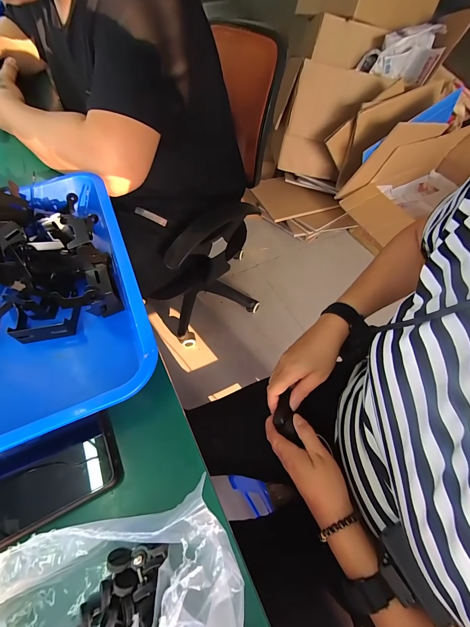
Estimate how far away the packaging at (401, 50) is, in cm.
113.3
